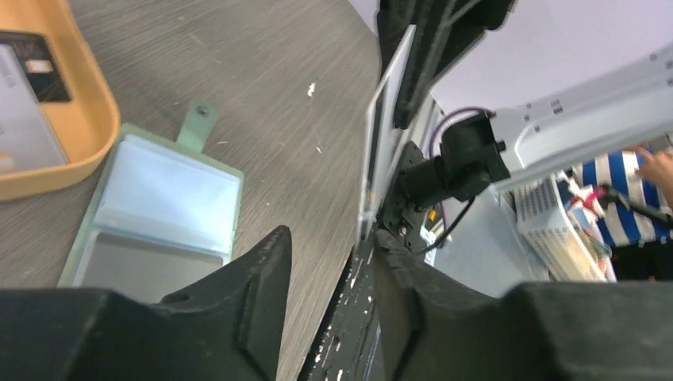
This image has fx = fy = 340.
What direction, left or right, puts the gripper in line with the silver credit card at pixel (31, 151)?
left

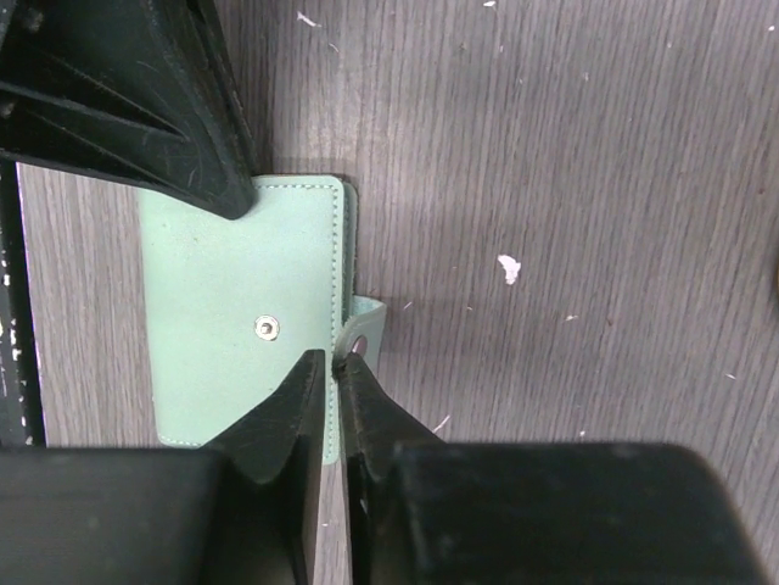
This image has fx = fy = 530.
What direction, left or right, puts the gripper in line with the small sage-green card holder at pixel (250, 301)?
left

